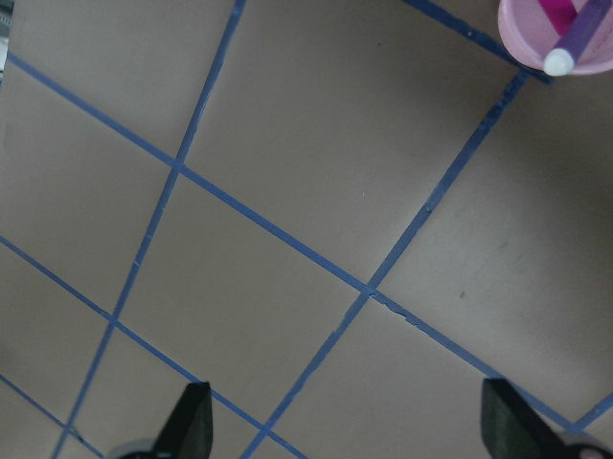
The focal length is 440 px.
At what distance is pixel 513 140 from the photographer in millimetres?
387

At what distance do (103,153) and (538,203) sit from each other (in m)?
0.447

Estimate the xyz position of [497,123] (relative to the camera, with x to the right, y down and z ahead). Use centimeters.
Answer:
(16.4, -9.4, 38.8)

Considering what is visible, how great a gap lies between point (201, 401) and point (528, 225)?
1.166 feet

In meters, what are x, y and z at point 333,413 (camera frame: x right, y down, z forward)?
(0.027, 0.202, 0.491)

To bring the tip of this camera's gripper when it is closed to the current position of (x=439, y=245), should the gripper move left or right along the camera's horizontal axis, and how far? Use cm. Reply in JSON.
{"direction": "right", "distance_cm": 11.1}

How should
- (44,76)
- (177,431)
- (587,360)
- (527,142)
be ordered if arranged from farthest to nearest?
(44,76) > (587,360) > (527,142) > (177,431)

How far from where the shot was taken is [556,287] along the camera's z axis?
40.4 cm

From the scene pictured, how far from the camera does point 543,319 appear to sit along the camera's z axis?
1.355 feet

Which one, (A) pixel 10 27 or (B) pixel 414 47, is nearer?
(B) pixel 414 47

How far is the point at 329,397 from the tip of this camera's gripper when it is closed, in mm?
351

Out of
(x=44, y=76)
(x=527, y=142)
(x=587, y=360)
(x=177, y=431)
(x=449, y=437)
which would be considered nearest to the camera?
(x=177, y=431)

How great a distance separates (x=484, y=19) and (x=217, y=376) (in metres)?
0.455

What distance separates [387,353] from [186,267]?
0.238 m

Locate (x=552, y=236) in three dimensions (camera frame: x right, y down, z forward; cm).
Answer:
(21.7, 0.5, 39.6)

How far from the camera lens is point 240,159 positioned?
1.492 ft

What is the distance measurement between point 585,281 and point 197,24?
0.437 meters

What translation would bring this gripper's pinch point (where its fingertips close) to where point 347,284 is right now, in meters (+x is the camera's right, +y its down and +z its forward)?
(0.027, -0.003, 0.294)

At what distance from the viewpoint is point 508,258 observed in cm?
40.9

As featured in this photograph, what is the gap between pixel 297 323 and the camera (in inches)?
18.84

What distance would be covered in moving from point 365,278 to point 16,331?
471mm

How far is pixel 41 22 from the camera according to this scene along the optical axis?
0.479m

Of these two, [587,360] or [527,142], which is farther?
[587,360]

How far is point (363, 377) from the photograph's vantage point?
0.472 m

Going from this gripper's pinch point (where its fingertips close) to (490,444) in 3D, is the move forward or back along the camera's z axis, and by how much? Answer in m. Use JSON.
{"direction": "back", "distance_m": 0.021}

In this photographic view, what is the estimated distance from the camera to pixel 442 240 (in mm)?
421

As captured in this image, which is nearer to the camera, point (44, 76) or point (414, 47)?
point (414, 47)
